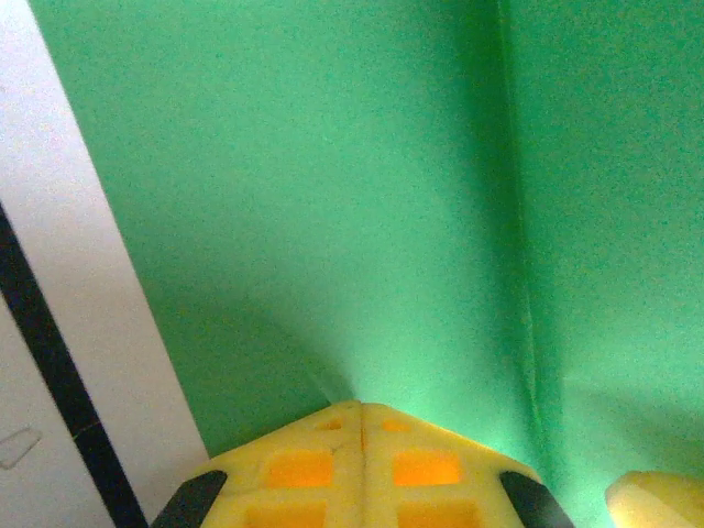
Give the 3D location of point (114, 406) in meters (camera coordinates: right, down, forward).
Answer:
(-0.035, 0.021, 0.065)

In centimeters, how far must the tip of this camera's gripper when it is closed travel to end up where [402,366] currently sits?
1.6

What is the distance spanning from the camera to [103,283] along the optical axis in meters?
0.061

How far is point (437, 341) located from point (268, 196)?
5.5 cm

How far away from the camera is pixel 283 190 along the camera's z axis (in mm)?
75

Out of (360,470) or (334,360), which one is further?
(334,360)

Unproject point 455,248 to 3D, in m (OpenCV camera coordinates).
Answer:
(0.025, -0.004, 0.103)

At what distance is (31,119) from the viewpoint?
0.176 feet

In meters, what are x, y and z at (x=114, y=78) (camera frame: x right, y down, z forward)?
(-0.032, -0.025, 0.058)

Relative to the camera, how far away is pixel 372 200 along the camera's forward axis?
0.286 feet

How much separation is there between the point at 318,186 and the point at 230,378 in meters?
0.037

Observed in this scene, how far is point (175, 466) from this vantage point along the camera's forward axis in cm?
7.2

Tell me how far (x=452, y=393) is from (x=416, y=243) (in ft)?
0.137

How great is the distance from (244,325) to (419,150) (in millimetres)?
51

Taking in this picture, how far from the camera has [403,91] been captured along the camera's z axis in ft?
0.282

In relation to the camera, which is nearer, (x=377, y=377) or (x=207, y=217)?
(x=207, y=217)

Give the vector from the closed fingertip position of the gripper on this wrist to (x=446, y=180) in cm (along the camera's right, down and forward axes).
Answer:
(2.0, -5.3, 0.4)

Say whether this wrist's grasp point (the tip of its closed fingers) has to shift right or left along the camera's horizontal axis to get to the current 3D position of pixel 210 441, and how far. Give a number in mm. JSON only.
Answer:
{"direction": "left", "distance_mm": 25}

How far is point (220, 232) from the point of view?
70 mm

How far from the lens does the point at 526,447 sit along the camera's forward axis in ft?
0.449

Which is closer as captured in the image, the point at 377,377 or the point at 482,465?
the point at 482,465

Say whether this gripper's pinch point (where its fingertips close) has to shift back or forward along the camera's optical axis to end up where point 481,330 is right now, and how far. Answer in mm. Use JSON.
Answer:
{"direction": "forward", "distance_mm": 20}

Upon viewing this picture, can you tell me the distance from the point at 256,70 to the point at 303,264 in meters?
0.033

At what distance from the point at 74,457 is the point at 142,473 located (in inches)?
0.42

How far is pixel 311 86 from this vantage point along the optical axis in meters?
0.075
